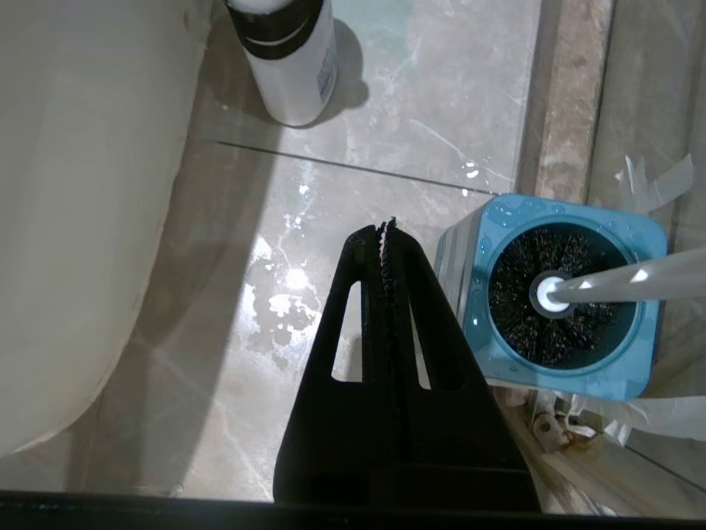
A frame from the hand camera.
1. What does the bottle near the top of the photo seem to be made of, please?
It seems to be made of plastic.
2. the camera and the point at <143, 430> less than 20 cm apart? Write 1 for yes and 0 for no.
0
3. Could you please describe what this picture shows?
A black gripper points down at a wet tiled floor, with a brush standing in a holder on the right, a bottle near the top and a large pale curved object on the left.
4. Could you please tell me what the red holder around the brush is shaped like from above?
The holder's rim is actually blue, and it looks like a square with rounded corners and a round opening.
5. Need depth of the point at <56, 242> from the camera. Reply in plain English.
Somewhere near 30.4 cm.
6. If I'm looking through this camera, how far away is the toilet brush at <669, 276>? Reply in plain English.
Maybe 17.1 cm.
